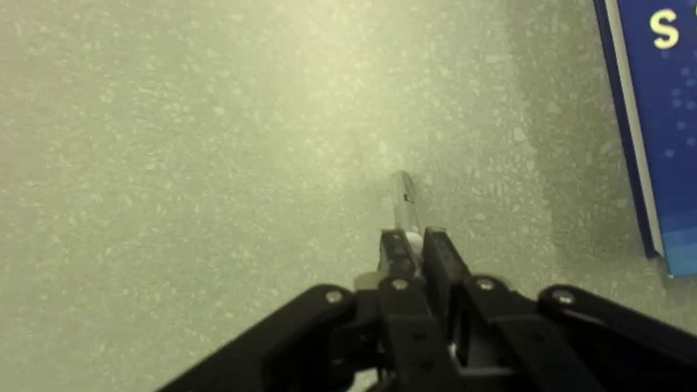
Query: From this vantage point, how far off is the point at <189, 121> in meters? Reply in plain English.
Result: I'd estimate 0.303 metres.
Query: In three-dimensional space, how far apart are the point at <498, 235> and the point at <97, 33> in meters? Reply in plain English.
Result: Close to 0.285 metres.
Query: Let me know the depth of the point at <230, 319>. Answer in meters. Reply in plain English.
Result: Depth: 0.323 metres.
